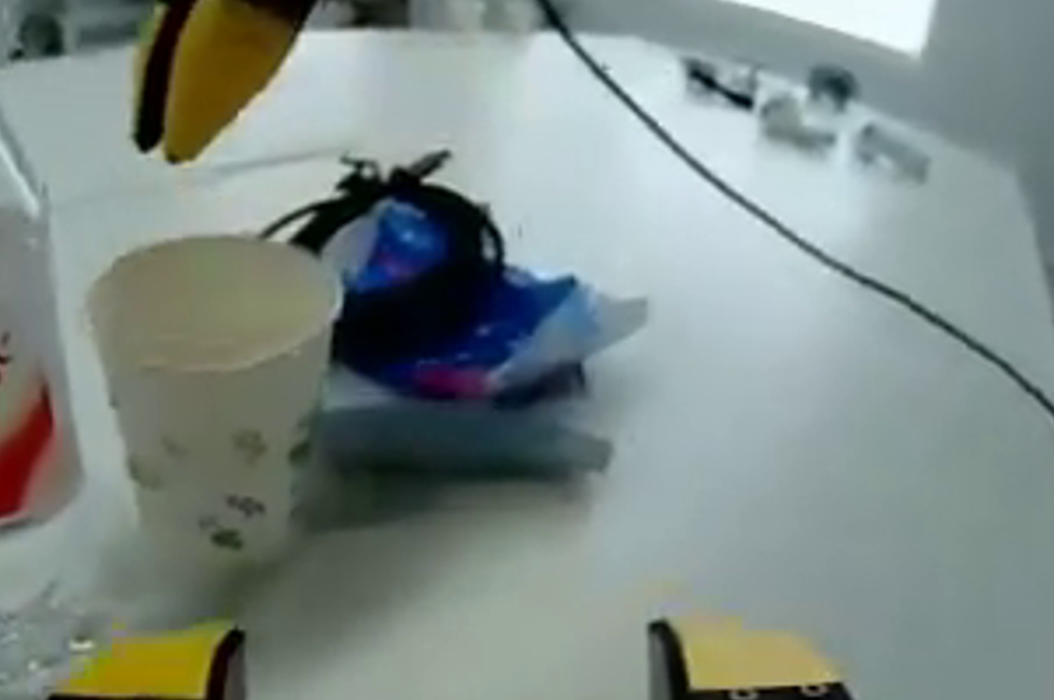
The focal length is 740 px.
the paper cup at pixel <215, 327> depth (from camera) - 0.216 m
